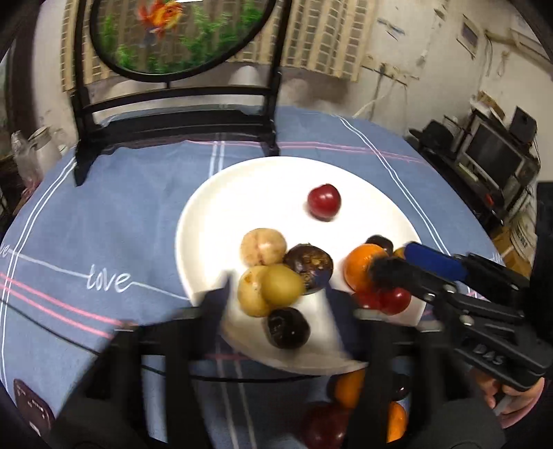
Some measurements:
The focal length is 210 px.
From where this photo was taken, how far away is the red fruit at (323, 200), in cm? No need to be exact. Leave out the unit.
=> 22
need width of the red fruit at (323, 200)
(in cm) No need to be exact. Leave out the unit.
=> 4
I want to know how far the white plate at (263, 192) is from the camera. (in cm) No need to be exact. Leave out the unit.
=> 25
